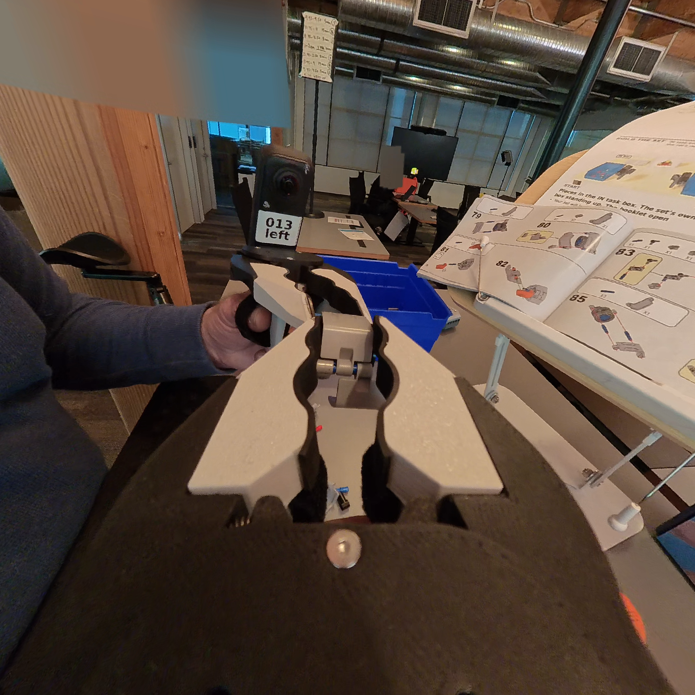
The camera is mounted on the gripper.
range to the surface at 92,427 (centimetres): 141.5
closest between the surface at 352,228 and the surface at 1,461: surface at 1,461
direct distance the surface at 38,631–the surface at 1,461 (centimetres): 10.9
